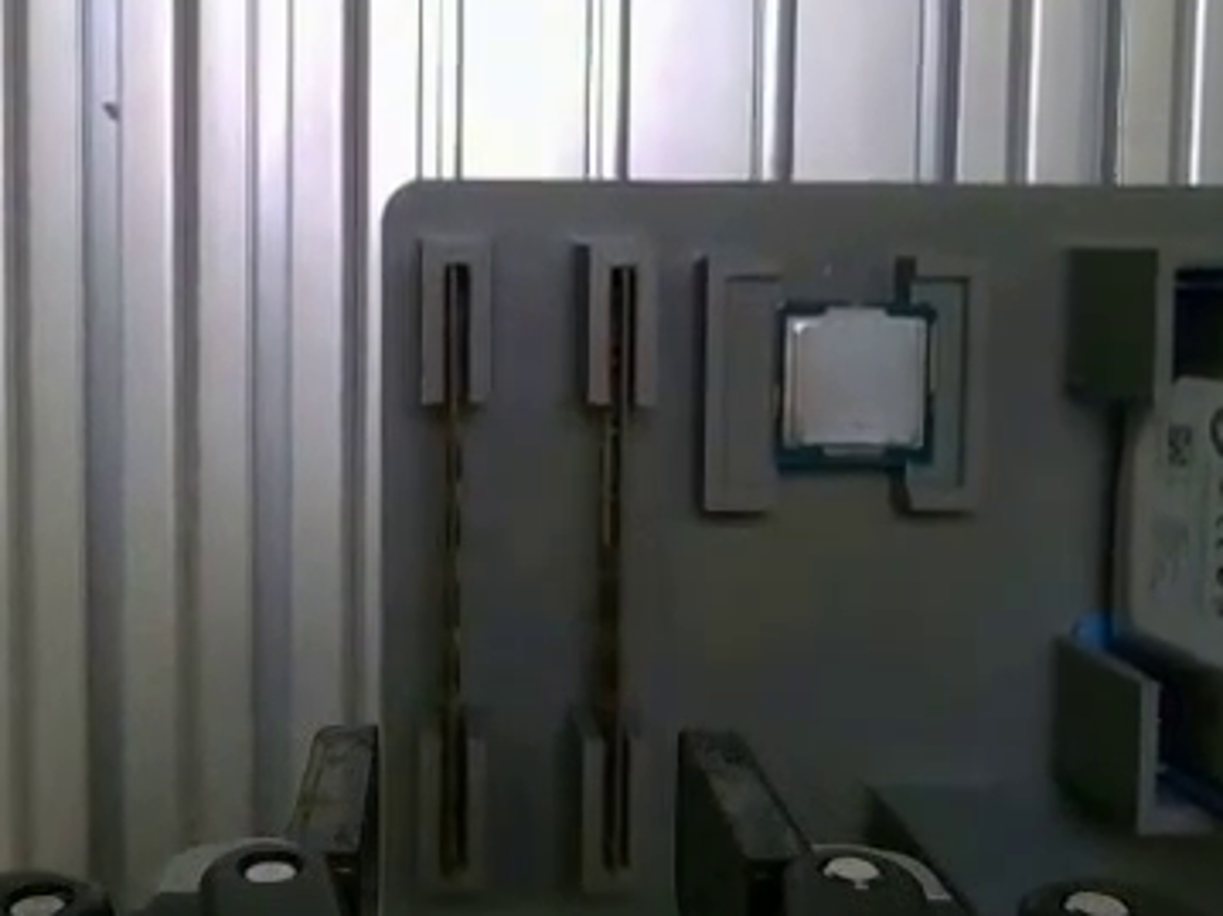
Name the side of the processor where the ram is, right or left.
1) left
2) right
1) left

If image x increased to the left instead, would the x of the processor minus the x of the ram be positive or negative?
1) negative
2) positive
1) negative

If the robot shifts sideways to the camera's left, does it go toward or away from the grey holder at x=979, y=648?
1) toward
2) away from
2) away from

